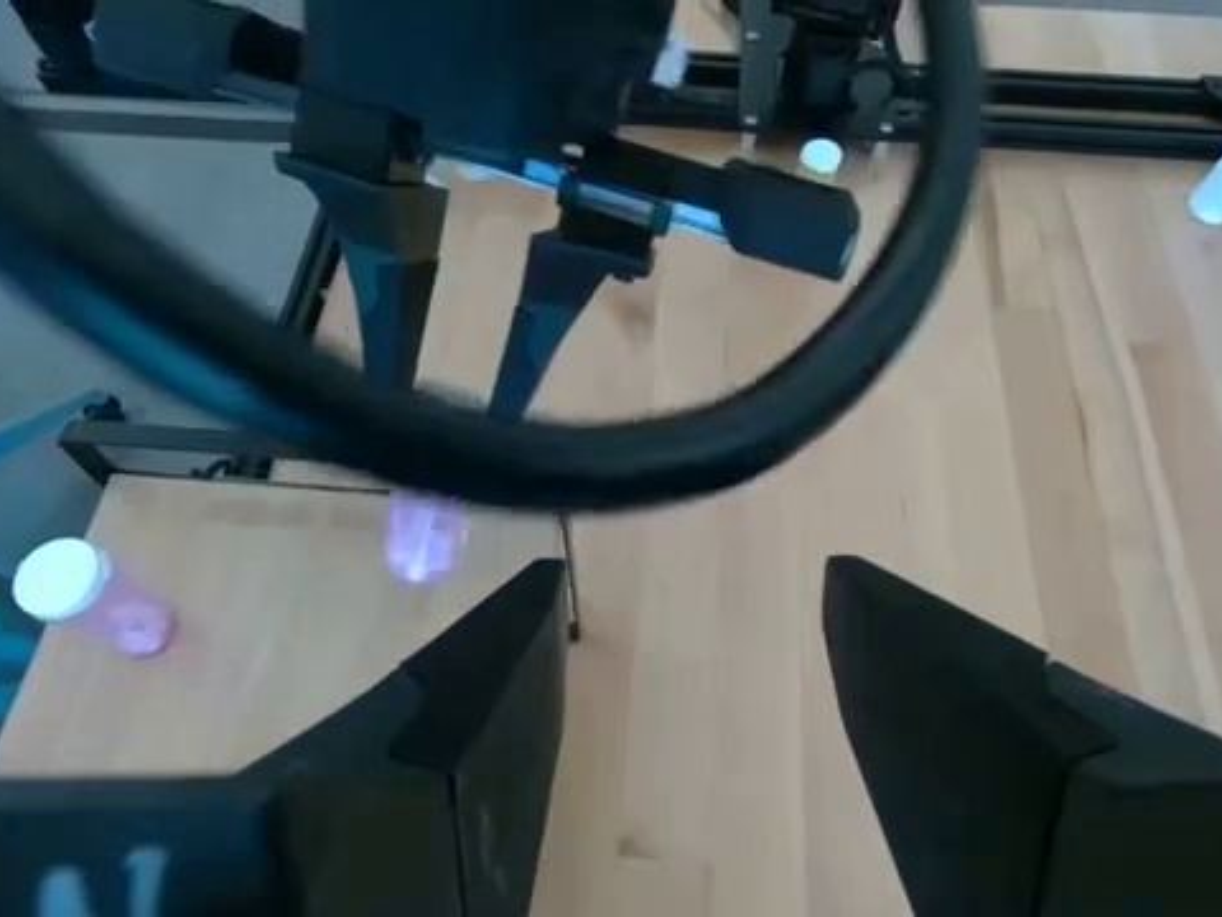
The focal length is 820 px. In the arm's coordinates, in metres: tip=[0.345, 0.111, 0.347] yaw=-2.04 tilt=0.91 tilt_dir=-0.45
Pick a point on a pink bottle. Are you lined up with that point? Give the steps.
Pink bottle: pixel (70, 587)
Going straight down, the gripper lands at: (672, 854)
Offset right in the image ~ -0.200 m
Offset up in the image ~ 0.059 m
Image right, in the arm's axes = (cos(yaw), sin(yaw)) = (cos(-2.04), sin(-2.04)) = (-0.452, -0.892)
Image up, in the arm's axes = (-sin(yaw), cos(yaw)) = (0.892, -0.452)
Move = offset right * image right + offset up * image up = -0.200 * (-0.452, -0.892) + 0.059 * (0.892, -0.452) = (0.143, 0.152) m
Goal = tip + move = (0.345, 0.111) + (0.143, 0.152) = (0.488, 0.263) m
Distance to move = sqrt(0.143**2 + 0.152**2) = 0.209 m
Lined up (within 0.02 m)? 0.209 >= 0.02, so no
